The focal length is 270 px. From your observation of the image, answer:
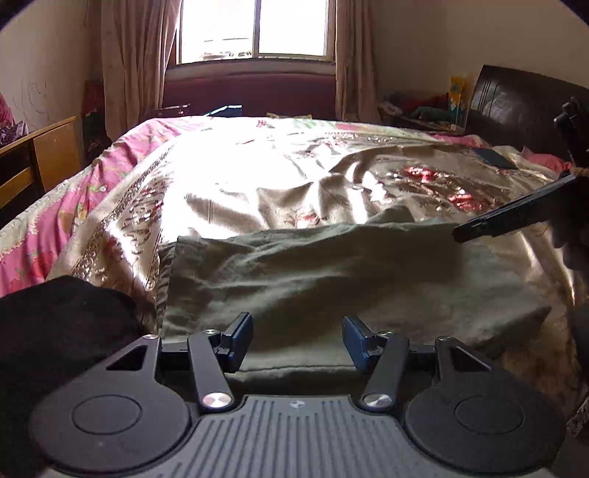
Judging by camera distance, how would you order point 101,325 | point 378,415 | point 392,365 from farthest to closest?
point 101,325 > point 392,365 > point 378,415

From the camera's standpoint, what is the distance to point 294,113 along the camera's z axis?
6.400ft

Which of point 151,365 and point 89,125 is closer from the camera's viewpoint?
point 151,365

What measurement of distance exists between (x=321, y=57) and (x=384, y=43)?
0.57m

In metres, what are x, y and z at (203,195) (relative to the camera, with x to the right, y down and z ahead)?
(-0.137, -0.087, 0.385)

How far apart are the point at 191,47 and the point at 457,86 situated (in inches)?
85.52

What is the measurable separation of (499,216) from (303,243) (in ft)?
0.60

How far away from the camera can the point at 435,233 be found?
0.874ft

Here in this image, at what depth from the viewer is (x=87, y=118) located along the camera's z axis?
149.6 cm

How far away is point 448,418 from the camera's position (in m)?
0.05

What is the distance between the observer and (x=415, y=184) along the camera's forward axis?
1.664ft

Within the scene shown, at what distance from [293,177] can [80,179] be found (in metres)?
0.53

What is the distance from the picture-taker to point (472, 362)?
73mm

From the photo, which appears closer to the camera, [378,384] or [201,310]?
[378,384]

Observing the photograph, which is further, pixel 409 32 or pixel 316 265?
pixel 409 32

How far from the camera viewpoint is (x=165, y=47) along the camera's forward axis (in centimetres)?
147.6

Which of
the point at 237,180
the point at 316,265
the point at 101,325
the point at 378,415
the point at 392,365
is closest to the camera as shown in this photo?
the point at 378,415

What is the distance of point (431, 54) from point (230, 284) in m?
2.44

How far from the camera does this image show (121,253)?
26.2 centimetres

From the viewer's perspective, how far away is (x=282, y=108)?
192.0 centimetres

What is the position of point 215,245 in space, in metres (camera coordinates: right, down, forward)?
(-0.068, -0.008, 0.223)

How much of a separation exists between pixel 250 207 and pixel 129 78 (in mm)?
2064

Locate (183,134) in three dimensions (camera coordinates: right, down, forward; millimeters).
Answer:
(-378, -400, 797)
